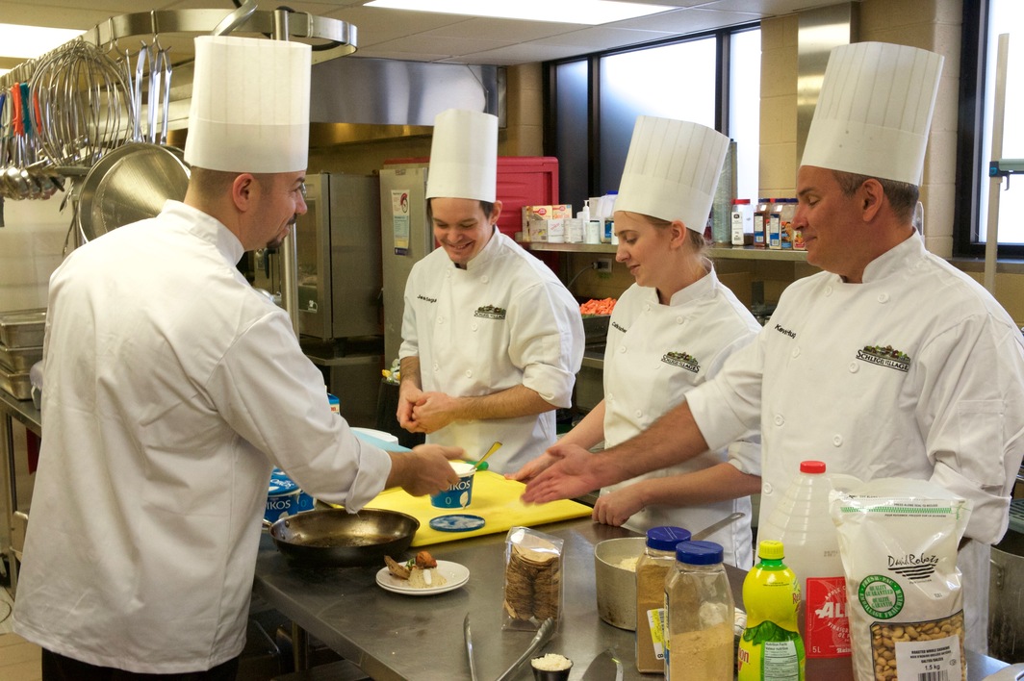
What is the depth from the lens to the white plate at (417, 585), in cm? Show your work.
Edge pixels: (376, 584), (470, 572)
True span parallel to the image plane ≈ 16.2 cm
Span in the image = √((470 − 376)² + (584 − 572)²) = 95 px
Focal length ≈ 1000 px
Depth = focal length × true span ÷ span in the image = 1000 × 16.2 ÷ 95 = 170.5 cm
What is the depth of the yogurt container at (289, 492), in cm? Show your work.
Edge pixels: (274, 468), (274, 521)
True span parallel to the image plane ≈ 11.5 cm
Span in the image = 521 − 468 = 53 px
Depth = focal length × true span ÷ span in the image = 1000 × 11.5 ÷ 53 = 217.0 cm
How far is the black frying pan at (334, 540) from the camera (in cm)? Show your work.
Edge pixels: (269, 533), (416, 533)
True span parallel to the image plane ≈ 29.0 cm
Span in the image = 416 − 269 = 147 px
Depth = focal length × true span ÷ span in the image = 1000 × 29.0 ÷ 147 = 197.3 cm
